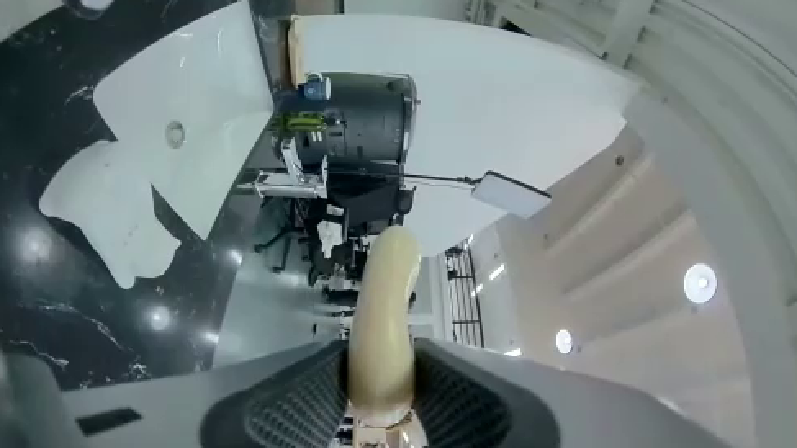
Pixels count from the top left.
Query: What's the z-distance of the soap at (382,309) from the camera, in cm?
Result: About 10.4cm from the camera.
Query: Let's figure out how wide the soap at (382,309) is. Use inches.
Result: About 1.0in, judging by the image.
